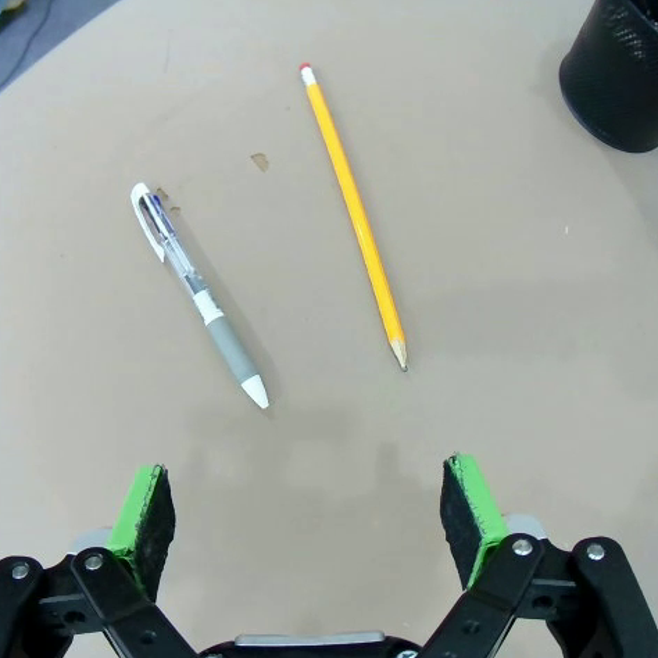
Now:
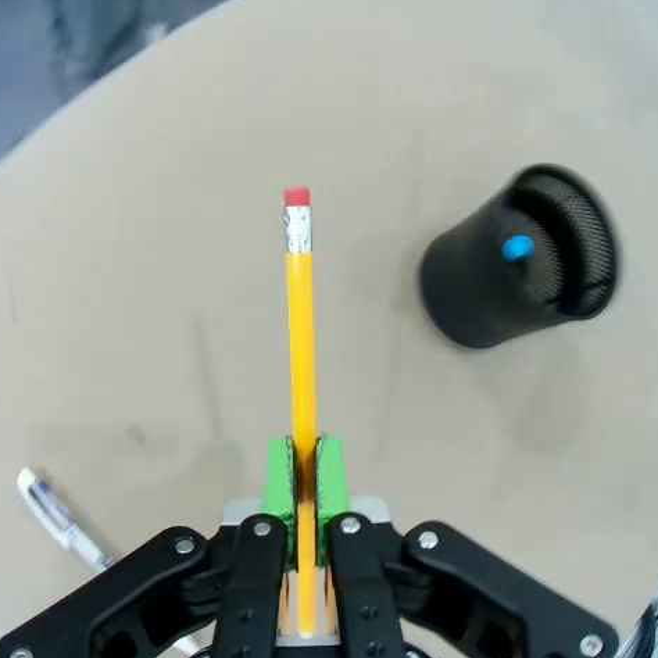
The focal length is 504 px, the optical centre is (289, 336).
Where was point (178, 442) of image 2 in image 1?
[300, 173]
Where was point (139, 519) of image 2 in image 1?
[241, 243]
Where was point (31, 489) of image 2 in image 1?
[142, 199]
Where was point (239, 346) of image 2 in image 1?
[376, 99]
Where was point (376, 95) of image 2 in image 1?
out of view
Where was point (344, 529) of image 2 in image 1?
on the gripper
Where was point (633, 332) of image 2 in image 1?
out of view
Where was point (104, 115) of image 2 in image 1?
out of view
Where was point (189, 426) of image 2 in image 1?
[314, 161]
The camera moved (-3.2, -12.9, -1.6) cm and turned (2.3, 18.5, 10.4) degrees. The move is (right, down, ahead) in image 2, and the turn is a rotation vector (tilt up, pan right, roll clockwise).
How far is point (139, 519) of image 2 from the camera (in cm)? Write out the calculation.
In image 1: (241, 243)
Lens distortion: too large to triangulate
Depth by eye ≈ 26.0 cm
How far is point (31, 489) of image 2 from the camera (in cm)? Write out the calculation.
In image 1: (142, 199)
Lens distortion: too large to triangulate
Depth by eye ≈ 24.7 cm
